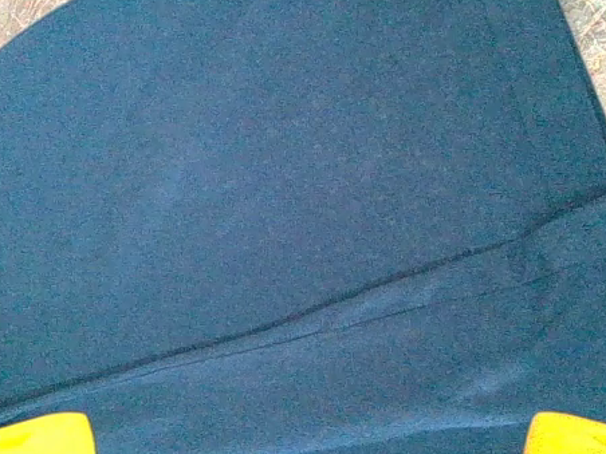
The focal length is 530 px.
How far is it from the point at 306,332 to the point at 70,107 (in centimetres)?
20.0

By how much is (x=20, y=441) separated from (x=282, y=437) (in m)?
0.199

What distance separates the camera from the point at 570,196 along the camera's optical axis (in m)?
0.209

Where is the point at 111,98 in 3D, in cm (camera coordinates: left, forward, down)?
(11.1, 30.6, -7.5)

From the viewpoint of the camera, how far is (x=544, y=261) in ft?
0.695

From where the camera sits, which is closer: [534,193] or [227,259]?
[534,193]

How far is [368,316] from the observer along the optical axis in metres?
0.242

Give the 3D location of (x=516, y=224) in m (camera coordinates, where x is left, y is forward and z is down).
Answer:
(-0.089, 0.217, -0.001)

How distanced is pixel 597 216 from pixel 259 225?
15.1 centimetres

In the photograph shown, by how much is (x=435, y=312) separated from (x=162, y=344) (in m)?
0.153

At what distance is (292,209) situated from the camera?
0.849ft

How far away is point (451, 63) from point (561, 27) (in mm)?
44

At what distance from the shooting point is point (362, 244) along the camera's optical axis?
0.801 feet

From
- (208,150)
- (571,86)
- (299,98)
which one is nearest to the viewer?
(571,86)

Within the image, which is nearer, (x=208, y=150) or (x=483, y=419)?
(x=483, y=419)

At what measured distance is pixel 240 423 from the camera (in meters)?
0.270

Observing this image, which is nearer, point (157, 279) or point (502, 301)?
point (502, 301)

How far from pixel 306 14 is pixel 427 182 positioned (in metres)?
0.102

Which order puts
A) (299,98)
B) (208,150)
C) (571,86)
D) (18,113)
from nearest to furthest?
(571,86) < (299,98) < (208,150) < (18,113)

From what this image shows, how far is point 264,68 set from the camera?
0.871 ft

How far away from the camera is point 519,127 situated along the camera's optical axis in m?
0.217

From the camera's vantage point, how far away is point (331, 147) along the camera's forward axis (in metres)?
0.251

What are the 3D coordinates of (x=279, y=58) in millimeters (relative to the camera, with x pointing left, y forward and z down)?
(12, 262, -84)
